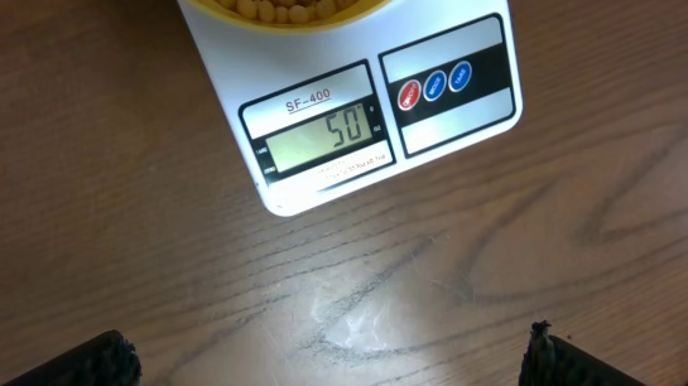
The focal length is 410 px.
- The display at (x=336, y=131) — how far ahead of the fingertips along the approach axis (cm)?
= 13.4
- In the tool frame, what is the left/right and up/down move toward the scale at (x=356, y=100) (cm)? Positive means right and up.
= 1.3, 3.4
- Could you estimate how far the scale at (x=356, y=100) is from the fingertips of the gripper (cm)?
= 14.3
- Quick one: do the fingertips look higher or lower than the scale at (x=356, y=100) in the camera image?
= lower
